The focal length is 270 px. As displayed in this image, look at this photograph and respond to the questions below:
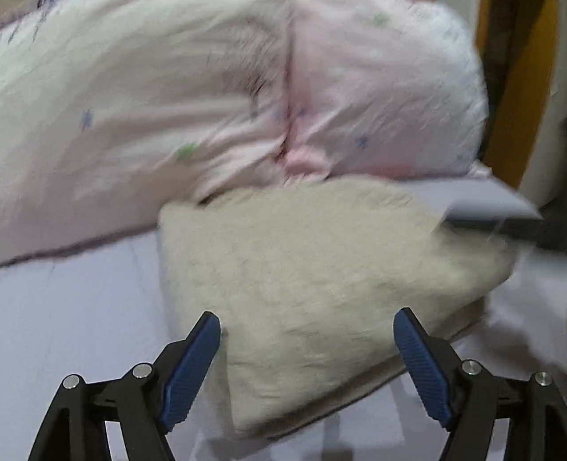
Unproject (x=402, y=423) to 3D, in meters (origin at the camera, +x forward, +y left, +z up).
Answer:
(0.114, -0.064, -0.107)

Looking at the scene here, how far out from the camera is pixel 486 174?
47.1 cm

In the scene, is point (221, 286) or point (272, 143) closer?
point (221, 286)

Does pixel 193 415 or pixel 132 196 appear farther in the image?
pixel 132 196

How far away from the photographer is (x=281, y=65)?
29.3 centimetres

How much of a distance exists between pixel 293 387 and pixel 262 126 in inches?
10.71

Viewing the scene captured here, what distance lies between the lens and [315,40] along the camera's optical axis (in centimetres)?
28.6

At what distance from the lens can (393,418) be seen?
4.63 inches

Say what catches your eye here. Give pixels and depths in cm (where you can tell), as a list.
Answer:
- lilac bedsheet [42,308]
- beige knitted garment [322,276]: 14.1 cm

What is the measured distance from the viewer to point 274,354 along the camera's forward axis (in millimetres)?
108

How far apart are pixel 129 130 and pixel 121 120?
0.013m

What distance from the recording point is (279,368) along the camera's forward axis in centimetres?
10.6

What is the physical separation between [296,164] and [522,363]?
1.053 feet

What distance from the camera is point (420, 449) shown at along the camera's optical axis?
99 millimetres

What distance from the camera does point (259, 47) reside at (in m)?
0.259

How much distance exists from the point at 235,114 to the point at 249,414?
272 millimetres

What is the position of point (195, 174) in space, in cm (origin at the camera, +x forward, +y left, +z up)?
(26.7, 9.0, 5.7)
